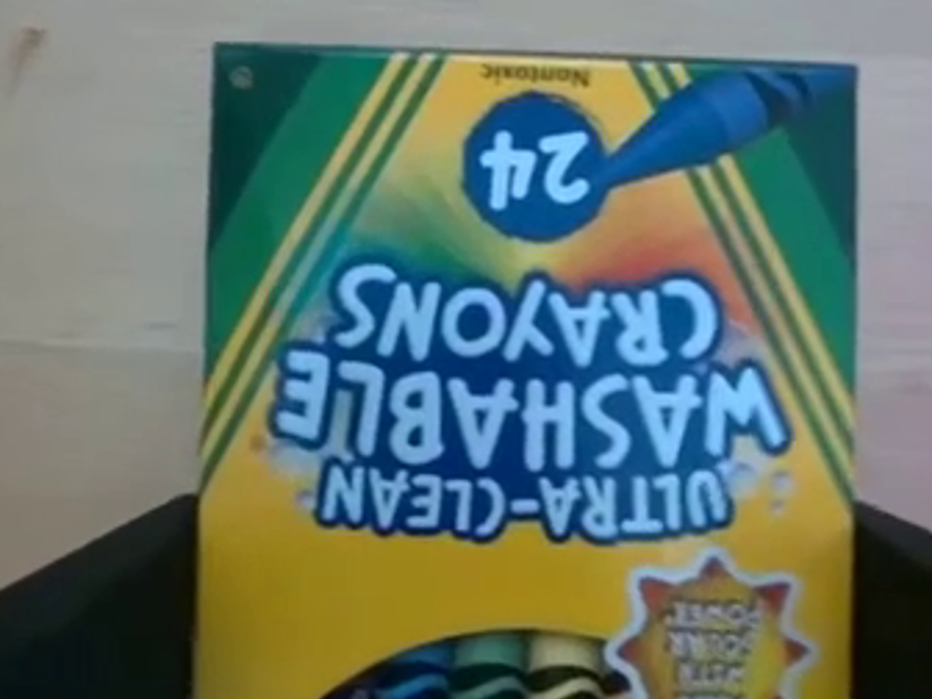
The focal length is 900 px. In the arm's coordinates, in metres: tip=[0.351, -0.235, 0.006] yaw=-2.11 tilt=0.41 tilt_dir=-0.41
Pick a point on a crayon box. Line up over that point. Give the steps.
Crayon box: at (522, 442)
Going straight down, the gripper lands at: (520, 539)
Error right in the picture ≈ 0.000 m
Error up in the picture ≈ 0.013 m
Picture right, in the arm's axes = (cos(yaw), sin(yaw)) = (cos(-2.11), sin(-2.11)) = (-0.513, -0.858)
Picture up, in the arm's axes = (-sin(yaw), cos(yaw)) = (0.858, -0.513)
Move = error right * picture right + error up * picture up = 0.000 * (-0.513, -0.858) + 0.013 * (0.858, -0.513) = (0.011, -0.007) m
Goal = tip + move = (0.351, -0.235) + (0.011, -0.007) = (0.362, -0.242) m
Distance to move = sqrt(0.011^2 + (-0.007)^2) = 0.013 m
Already lined up (within 0.02 m)? 0.013 < 0.02, so yes
